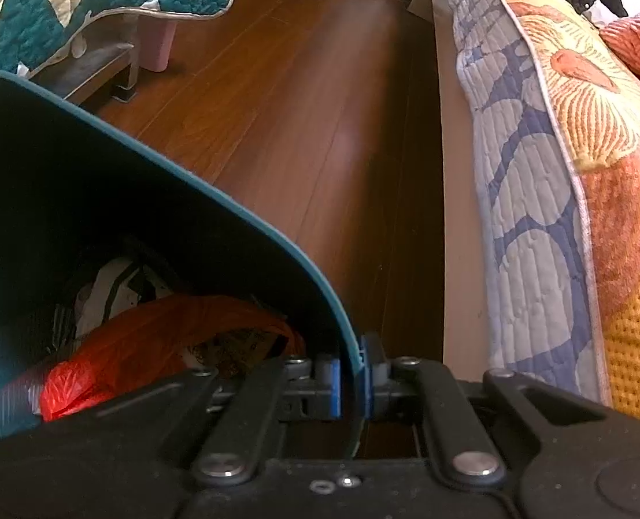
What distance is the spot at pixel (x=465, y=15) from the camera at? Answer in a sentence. The range from the camera to the spot at pixel (x=465, y=15) is 640mm.
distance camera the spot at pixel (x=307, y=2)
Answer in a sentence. Along the camera's viewing axis, the spot at pixel (x=307, y=2) is 1130mm out.
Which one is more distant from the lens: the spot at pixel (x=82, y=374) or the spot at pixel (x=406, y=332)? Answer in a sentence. Measured from the camera, the farther of the spot at pixel (x=82, y=374) and the spot at pixel (x=406, y=332) is the spot at pixel (x=406, y=332).
